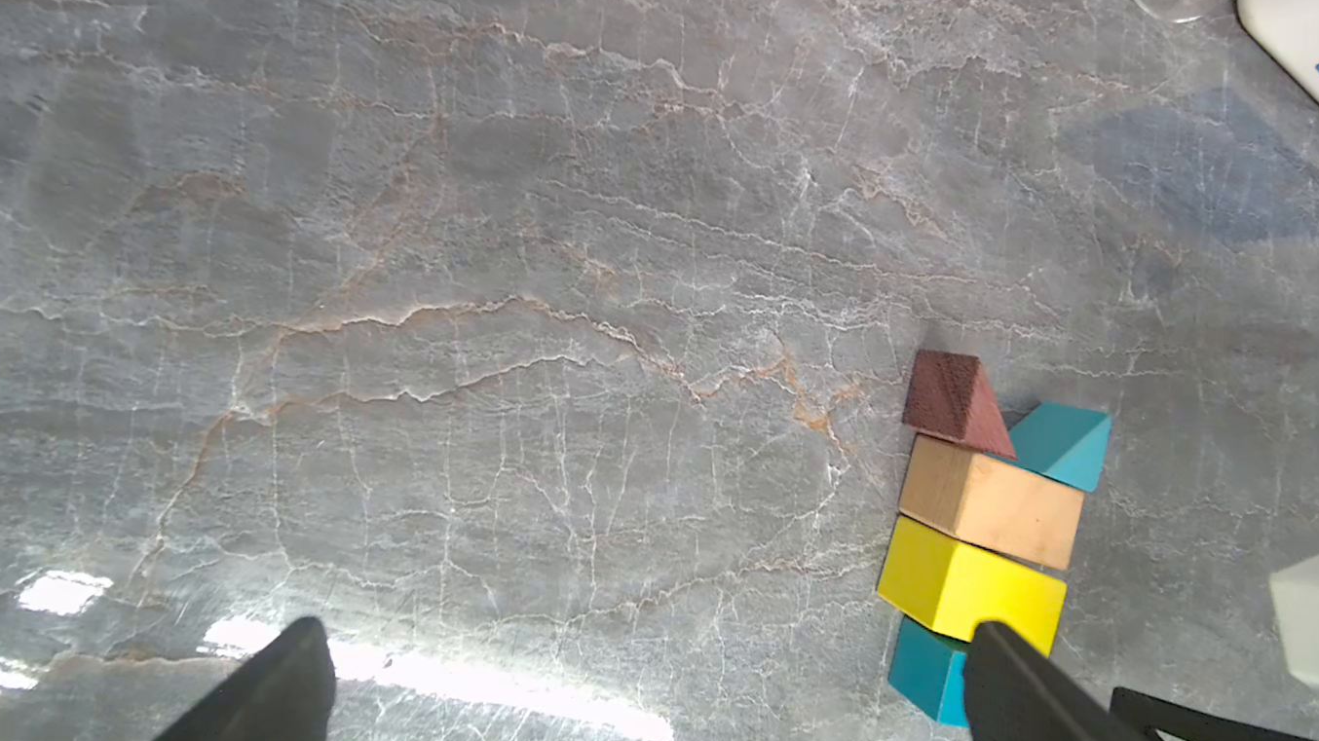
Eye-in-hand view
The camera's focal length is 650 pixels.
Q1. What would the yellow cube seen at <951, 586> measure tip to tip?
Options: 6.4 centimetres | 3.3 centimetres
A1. 6.4 centimetres

